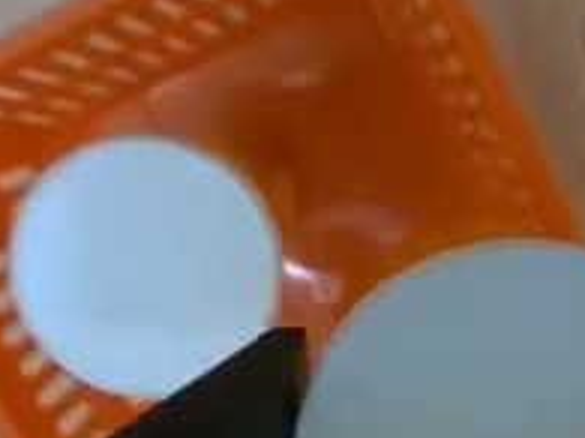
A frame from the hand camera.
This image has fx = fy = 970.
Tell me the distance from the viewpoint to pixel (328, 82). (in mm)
224 millimetres
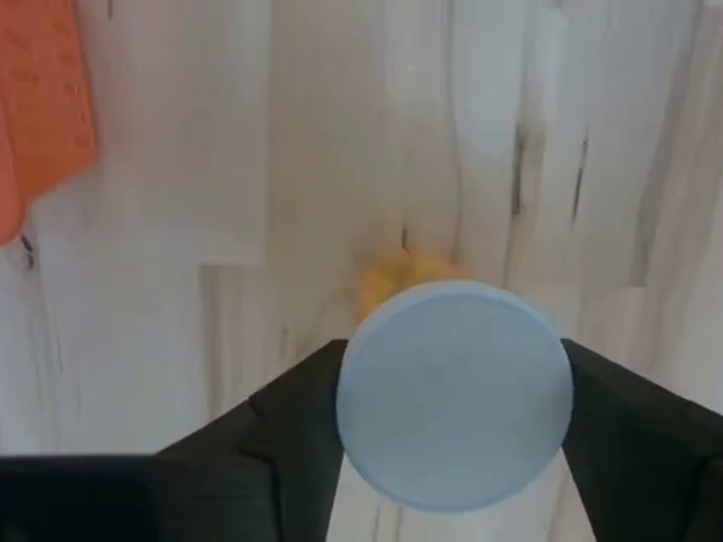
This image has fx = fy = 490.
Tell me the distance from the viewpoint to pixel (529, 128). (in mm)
151 millimetres
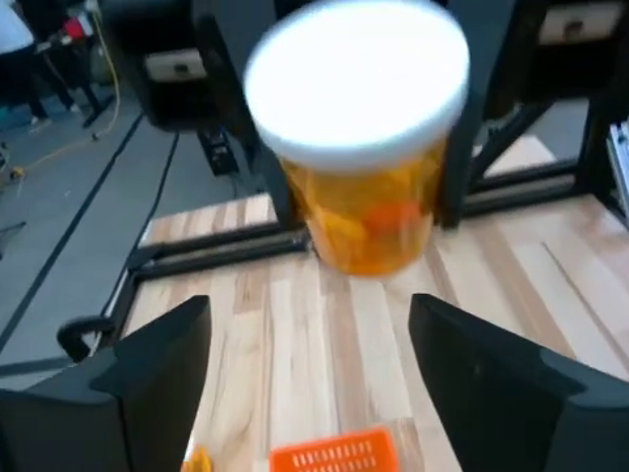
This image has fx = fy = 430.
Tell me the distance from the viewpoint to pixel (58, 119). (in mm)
4681 millimetres
